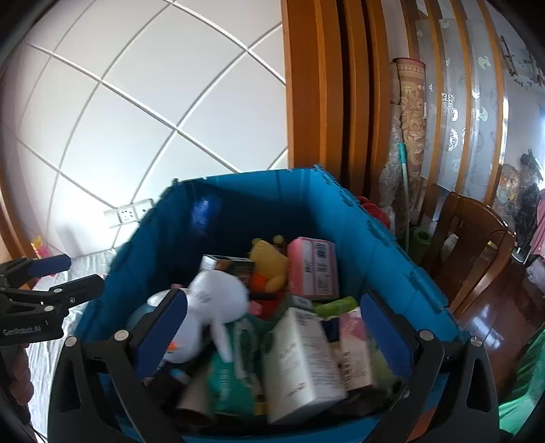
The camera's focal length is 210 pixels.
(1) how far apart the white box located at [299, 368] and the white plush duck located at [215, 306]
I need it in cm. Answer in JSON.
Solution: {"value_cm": 9.8}
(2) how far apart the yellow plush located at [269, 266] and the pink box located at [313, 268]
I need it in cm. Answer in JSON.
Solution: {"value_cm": 9.0}
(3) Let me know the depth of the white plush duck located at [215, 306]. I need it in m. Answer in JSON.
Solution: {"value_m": 0.188}
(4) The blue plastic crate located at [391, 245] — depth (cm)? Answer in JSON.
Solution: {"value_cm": 24.4}
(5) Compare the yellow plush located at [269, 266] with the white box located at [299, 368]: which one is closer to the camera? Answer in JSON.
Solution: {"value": "white box"}
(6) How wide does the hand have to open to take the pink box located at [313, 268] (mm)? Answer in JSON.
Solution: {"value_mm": 97}
